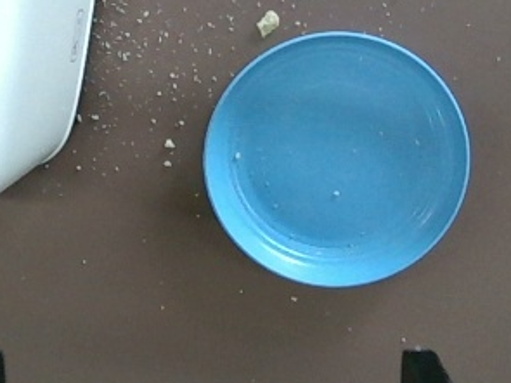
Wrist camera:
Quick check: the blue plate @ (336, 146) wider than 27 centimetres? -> no
